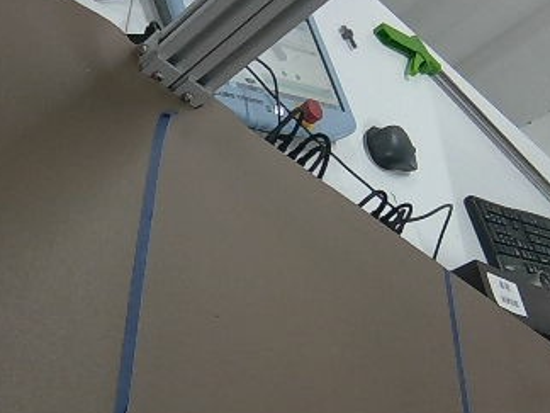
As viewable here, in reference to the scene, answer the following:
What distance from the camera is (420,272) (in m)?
0.840

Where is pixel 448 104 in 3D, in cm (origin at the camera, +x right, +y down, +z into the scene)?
(31.0, -18.3, 145.1)

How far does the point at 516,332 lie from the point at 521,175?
0.677 meters

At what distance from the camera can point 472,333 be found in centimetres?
86.4

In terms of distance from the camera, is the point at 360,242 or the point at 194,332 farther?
the point at 360,242

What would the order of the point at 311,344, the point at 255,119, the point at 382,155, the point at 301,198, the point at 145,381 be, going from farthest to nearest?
the point at 382,155 → the point at 255,119 → the point at 301,198 → the point at 311,344 → the point at 145,381

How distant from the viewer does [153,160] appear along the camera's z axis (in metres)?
0.604

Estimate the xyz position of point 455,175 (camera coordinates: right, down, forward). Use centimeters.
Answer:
(29.3, -5.0, 132.1)

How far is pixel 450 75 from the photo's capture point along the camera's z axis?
1.516 metres

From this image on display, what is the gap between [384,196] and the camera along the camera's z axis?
0.936 meters

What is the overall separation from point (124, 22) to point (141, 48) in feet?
0.712

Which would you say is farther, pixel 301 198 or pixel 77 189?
pixel 301 198

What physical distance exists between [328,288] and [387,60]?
723 millimetres

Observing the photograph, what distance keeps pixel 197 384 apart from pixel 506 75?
222.6 centimetres

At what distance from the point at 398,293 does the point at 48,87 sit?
40.4 cm

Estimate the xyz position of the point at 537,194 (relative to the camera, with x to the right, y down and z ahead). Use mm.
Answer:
(504, -23, 1575)

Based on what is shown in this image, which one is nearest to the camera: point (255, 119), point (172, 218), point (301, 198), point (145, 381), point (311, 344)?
point (145, 381)

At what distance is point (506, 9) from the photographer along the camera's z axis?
2664 millimetres

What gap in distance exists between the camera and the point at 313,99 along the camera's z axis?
37.91 inches

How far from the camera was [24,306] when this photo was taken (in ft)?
1.491

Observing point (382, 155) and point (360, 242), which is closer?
point (360, 242)

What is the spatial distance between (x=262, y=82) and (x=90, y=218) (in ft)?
1.409

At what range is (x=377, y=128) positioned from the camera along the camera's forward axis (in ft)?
3.750
